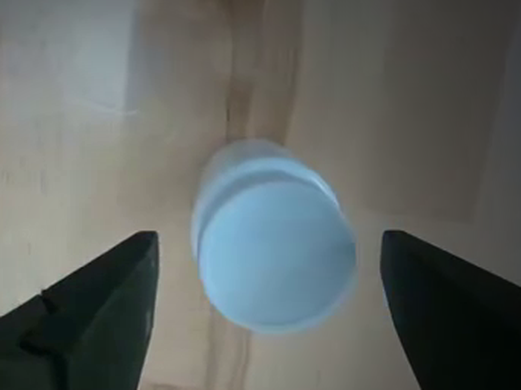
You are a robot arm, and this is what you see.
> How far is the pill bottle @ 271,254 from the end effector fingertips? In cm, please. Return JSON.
{"value_cm": 0.3}
